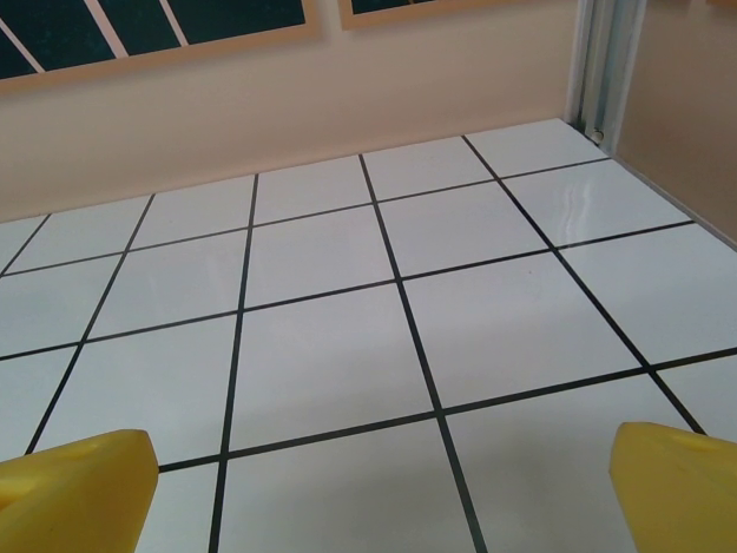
How far is the point at [348, 126] from the point at [321, 11], in cm? Return JSON. -> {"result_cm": 10.3}
Could you tell me how far apart the point at [698, 132] and the point at [150, 124] really are, in cm? Return JSON. -> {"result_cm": 47.1}
Range to the point at [321, 11], in cm? Return JSON. -> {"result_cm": 40.6}
From the camera's viewpoint, is the point at [150, 124] closer in than the point at [698, 132]? Return JSON. -> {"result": false}
Looking at this photo, what's the depth of the point at [348, 126], in cm? Return JSON. -> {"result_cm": 46.5}
